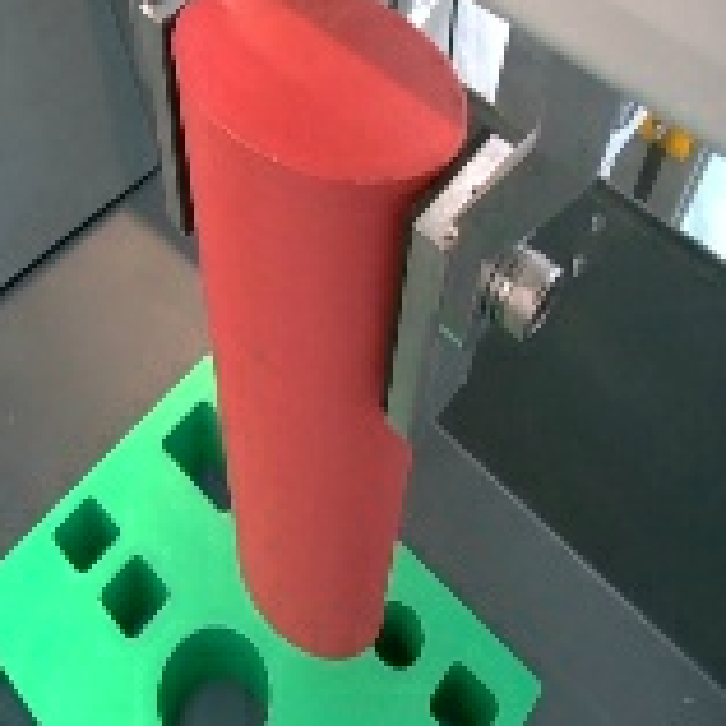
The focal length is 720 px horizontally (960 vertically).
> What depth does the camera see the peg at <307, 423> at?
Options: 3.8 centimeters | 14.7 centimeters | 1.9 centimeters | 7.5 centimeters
14.7 centimeters
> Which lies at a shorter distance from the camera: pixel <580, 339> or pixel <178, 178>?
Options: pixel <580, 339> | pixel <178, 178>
pixel <178, 178>
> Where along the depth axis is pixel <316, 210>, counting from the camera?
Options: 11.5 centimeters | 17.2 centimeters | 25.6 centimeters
11.5 centimeters
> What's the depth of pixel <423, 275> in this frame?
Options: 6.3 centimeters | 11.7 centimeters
11.7 centimeters
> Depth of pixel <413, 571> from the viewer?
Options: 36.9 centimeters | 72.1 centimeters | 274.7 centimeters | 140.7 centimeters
36.9 centimeters
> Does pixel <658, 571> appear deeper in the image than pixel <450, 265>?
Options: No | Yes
Yes
